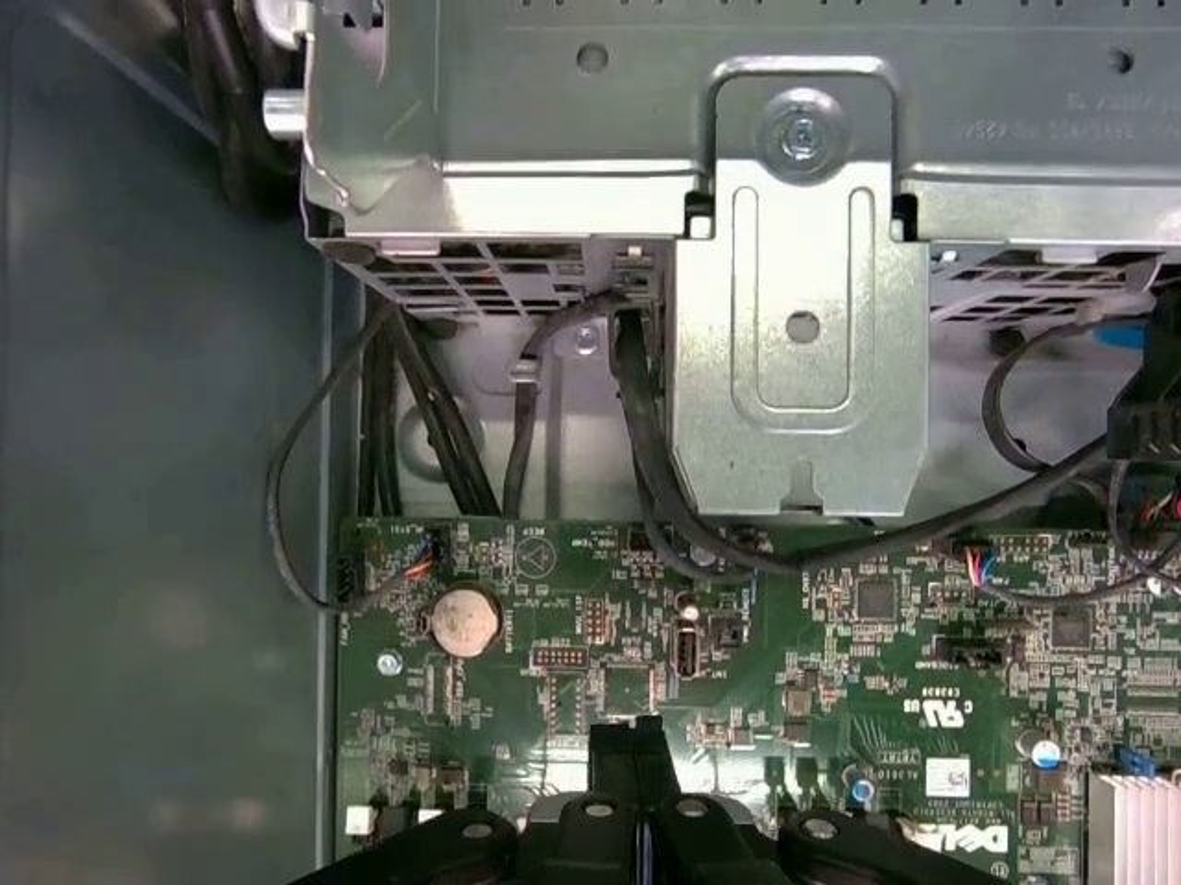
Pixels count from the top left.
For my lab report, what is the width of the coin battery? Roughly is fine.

Approx. 0.02 m.

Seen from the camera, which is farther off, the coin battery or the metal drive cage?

The coin battery.

